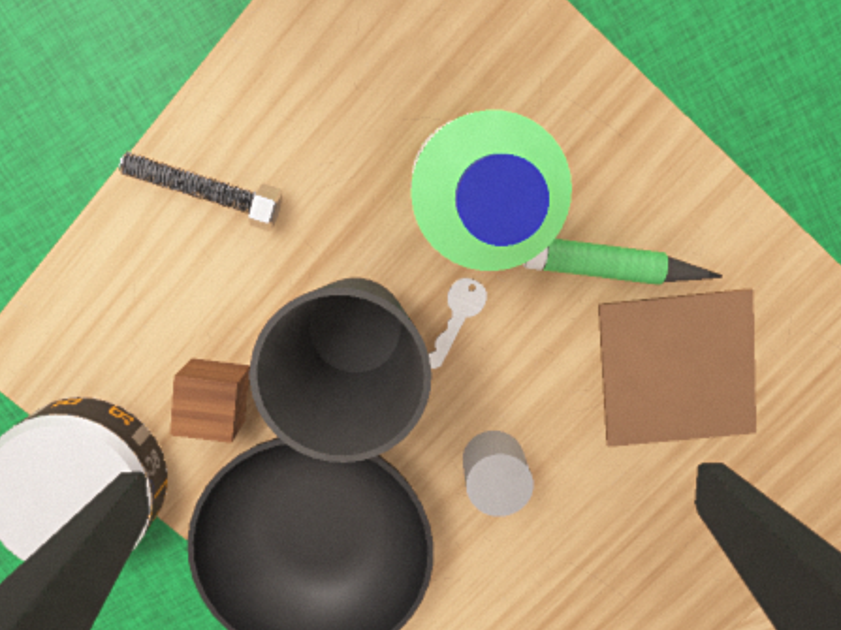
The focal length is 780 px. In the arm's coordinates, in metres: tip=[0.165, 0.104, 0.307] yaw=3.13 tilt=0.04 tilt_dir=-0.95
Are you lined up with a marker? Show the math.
Marker: at (616, 264)
Spot straight below the gripper: (416, 275)
Gap right in the picture ≈ 0.095 m
Gap up in the picture ≈ 0.006 m
Picture right, in the arm's axes = (cos(yaw), sin(yaw)) = (cos(3.13), sin(3.13)) = (-1.000, 0.012)
Picture up, in the arm's axes = (-sin(yaw), cos(yaw)) = (-0.012, -1.000)
Move = gap right · picture right + gap up · picture up = 0.095 · (-1.000, 0.012) + 0.006 · (-0.012, -1.000) = (-0.095, -0.005) m
New position = tip + move = (0.165, 0.104) + (-0.095, -0.005) = (0.070, 0.099) m
Length of the move = √((-0.095)² + (-0.005)²) = 0.095 m
Lined up (within 0.02 m)? 0.095 ≥ 0.02, so no
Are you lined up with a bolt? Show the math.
Bolt: at (207, 189)
Spot straight below the gripper: (416, 275)
Gap right in the picture ≈ -0.098 m
Gap up in the picture ≈ 0.045 m
Picture right, in the arm's axes = (cos(yaw), sin(yaw)) = (cos(3.13), sin(3.13)) = (-1.000, 0.012)
Picture up, in the arm's axes = (-sin(yaw), cos(yaw)) = (-0.012, -1.000)
Move = gap right · picture right + gap up · picture up = -0.098 · (-1.000, 0.012) + 0.045 · (-0.012, -1.000) = (0.097, -0.046) m
New position = tip + move = (0.165, 0.104) + (0.097, -0.046) = (0.262, 0.058) m
Length of the move = √(0.097² + (-0.046)²) = 0.107 m
Lined up (within 0.02 m)? 0.107 ≥ 0.02, so no
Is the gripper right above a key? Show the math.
Key: at (461, 309)
Spot straight below the gripper: (416, 275)
Gap right in the picture ≈ 0.022 m
Gap up in the picture ≈ -0.018 m
Picture right, in the arm's axes = (cos(yaw), sin(yaw)) = (cos(3.13), sin(3.13)) = (-1.000, 0.012)
Picture up, in the arm's axes = (-sin(yaw), cos(yaw)) = (-0.012, -1.000)
Move = gap right · picture right + gap up · picture up = 0.022 · (-1.000, 0.012) + (-0.018) · (-0.012, -1.000) = (-0.022, 0.018) m
New position = tip + move = (0.165, 0.104) + (-0.022, 0.018) = (0.143, 0.122) m
Length of the move = √((-0.022)² + 0.018²) = 0.028 m
Lined up (within 0.02 m)? 0.028 ≥ 0.02, so no
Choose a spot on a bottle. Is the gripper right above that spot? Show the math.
Bottle: at (490, 190)
Spot straight below the gripper: (416, 275)
Gap right in the picture ≈ 0.024 m
Gap up in the picture ≈ 0.049 m
Picture right, in the arm's axes = (cos(yaw), sin(yaw)) = (cos(3.13), sin(3.13)) = (-1.000, 0.012)
Picture up, in the arm's axes = (-sin(yaw), cos(yaw)) = (-0.012, -1.000)
Move = gap right · picture right + gap up · picture up = 0.024 · (-1.000, 0.012) + 0.049 · (-0.012, -1.000) = (-0.025, -0.049) m
New position = tip + move = (0.165, 0.104) + (-0.025, -0.049) = (0.140, 0.055) m
Length of the move = √((-0.025)² + (-0.049)²) = 0.055 m
Lined up (within 0.02 m)? 0.055 ≥ 0.02, so no
